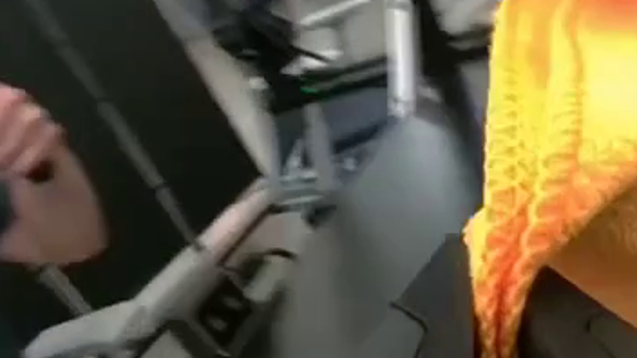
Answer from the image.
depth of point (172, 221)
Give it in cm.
278 cm
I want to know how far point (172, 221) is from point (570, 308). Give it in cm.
280 cm
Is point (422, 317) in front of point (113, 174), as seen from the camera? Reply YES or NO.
YES
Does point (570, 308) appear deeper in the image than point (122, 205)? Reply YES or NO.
NO
